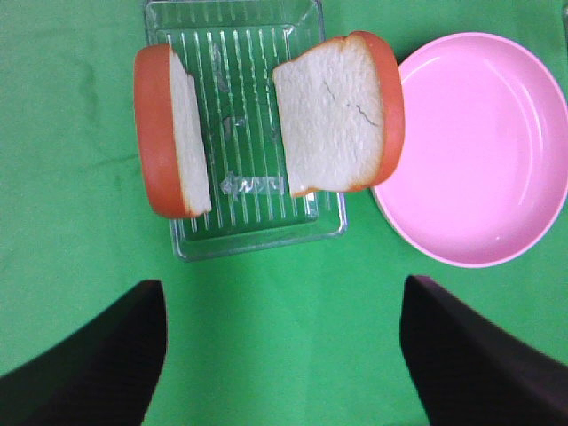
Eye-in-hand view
To move the plate at <474, 193> away from the middle of the image, do I slide it left or right?
Right
Which way must the camera pan, left or right, for the plate at <474, 193> to arrive at the middle of the frame?
Right
